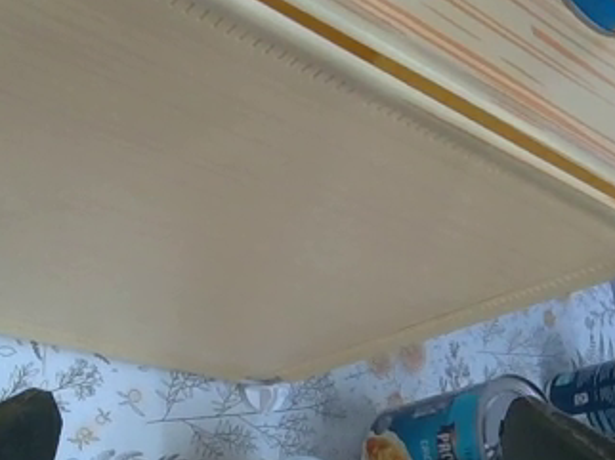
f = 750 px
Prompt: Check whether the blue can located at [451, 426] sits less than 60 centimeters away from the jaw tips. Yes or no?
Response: yes

